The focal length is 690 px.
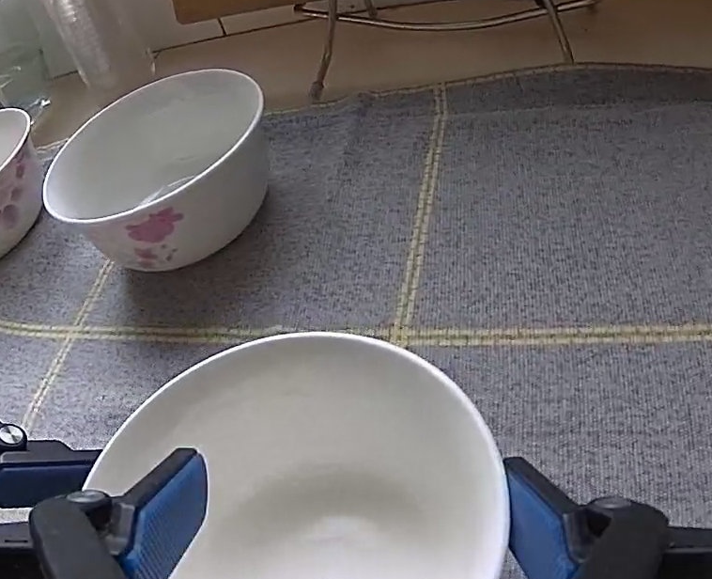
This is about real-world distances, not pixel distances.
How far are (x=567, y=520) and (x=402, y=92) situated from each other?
29.8 centimetres

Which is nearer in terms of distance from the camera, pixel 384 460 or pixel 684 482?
pixel 384 460

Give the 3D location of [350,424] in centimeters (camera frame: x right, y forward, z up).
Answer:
(-0.1, 16.5, -3.2)

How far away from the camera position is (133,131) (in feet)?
1.105

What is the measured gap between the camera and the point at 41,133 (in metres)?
0.464

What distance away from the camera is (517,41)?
1.199 ft

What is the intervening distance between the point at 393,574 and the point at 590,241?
16.3 cm

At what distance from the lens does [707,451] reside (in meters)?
0.192

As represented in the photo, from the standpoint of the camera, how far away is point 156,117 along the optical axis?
0.338 meters

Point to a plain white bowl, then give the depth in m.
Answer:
(337, 526), 0.165 m

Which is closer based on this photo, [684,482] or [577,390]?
[684,482]

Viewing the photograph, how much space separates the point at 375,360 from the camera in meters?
0.160

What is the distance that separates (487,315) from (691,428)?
0.085m

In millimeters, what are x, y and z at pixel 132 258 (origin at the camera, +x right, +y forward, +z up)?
(-95, 289, 14)

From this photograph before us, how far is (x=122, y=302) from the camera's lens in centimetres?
31.0

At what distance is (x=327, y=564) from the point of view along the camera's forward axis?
0.160m

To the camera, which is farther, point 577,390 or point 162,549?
point 577,390

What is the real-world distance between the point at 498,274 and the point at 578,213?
4.5 cm

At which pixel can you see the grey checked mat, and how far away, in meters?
(610, 226), 0.264 meters
